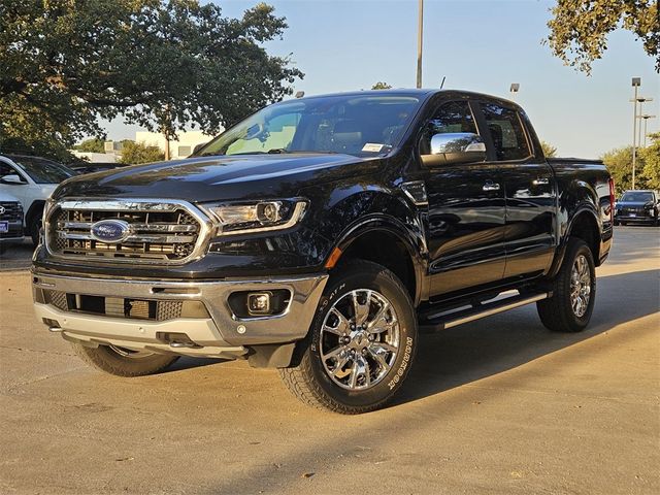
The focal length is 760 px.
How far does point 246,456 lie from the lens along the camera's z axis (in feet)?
12.5

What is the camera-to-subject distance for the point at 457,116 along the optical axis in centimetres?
582

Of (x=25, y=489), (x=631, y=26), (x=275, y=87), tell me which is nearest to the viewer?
(x=25, y=489)

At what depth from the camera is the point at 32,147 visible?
90.1ft

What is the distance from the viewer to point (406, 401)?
15.8 feet

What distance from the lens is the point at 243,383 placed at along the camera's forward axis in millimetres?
5230

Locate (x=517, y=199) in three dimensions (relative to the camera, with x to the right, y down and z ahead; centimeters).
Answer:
(148, -38, 602)

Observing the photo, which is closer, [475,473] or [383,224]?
[475,473]

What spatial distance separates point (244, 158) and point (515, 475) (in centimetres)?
261

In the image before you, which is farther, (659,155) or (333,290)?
(659,155)

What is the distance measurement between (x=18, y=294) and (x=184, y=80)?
51.5 feet

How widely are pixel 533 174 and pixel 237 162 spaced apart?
2763 millimetres

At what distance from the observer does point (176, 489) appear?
3.40 metres

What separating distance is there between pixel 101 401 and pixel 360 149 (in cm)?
234

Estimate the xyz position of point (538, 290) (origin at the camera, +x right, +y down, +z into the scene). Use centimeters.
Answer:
(182, 37, 666)

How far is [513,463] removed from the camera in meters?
3.71

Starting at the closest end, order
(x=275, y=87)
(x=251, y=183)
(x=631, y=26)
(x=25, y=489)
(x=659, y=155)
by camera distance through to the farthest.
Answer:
(x=25, y=489), (x=251, y=183), (x=631, y=26), (x=275, y=87), (x=659, y=155)

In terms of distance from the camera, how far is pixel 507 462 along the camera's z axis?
372cm

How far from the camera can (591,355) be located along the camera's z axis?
20.3ft

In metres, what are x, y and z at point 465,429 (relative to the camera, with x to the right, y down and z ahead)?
(0.75, 1.01, 4.24)

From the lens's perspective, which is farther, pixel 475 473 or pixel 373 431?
pixel 373 431

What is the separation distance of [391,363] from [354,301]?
0.48m

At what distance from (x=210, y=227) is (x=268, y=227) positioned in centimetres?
31
